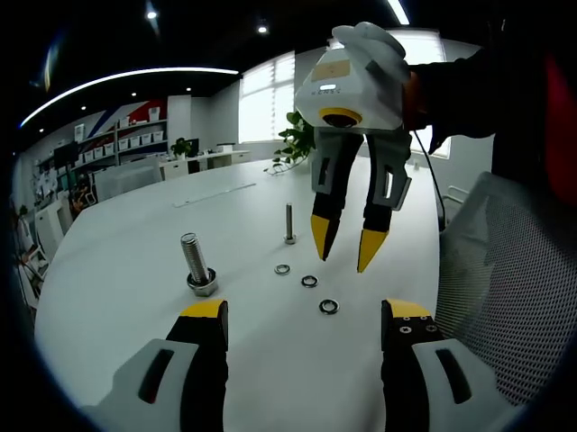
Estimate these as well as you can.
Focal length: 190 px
Is the small bolt at (288, 223) nearer to the camera than the large bolt at (195, 266), or the other way round?
A: the small bolt
B: the large bolt
B
Is point (218, 275) nearer to the camera than point (390, 202), or the other way round?
A: point (218, 275)
B: point (390, 202)
B
Is point (267, 291) nearer to the camera than point (309, 82), or the other way round?
A: point (267, 291)
B: point (309, 82)
B
Is point (457, 181) nearer to the camera than point (230, 364), or the other way round?
A: point (457, 181)
B: point (230, 364)
B
Tell me how far it is between the large bolt at (195, 266) and the small bolt at (288, 223).
A: 29cm
B: 15cm
B
Where along the depth axis is point (248, 74), counting from the camera?
A: 342cm
B: 629cm
C: 1155cm
D: 2124cm
A
